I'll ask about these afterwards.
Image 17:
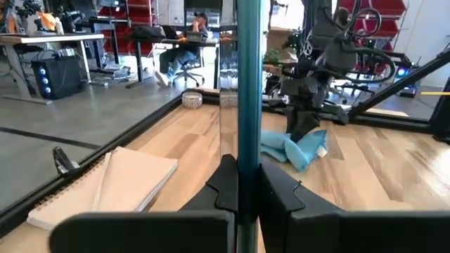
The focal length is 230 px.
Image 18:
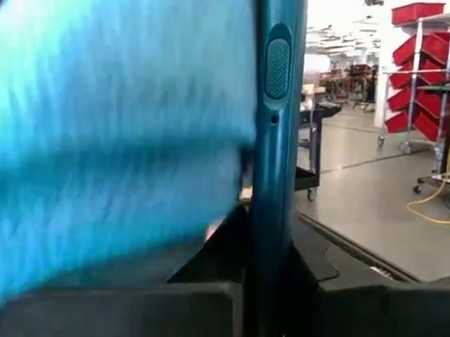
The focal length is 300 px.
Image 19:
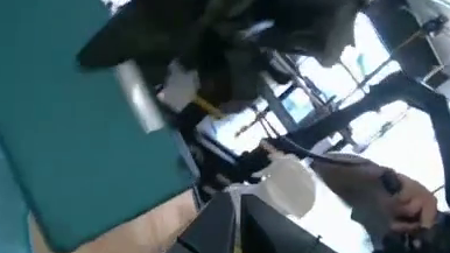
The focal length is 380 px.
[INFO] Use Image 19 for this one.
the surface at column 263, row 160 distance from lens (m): 0.91
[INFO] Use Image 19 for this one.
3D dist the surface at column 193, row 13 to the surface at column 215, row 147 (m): 0.59
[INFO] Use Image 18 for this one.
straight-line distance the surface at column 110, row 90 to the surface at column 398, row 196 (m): 3.09
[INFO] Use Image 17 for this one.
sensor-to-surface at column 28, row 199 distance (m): 0.30
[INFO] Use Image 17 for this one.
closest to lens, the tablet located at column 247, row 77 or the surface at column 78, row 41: tablet located at column 247, row 77
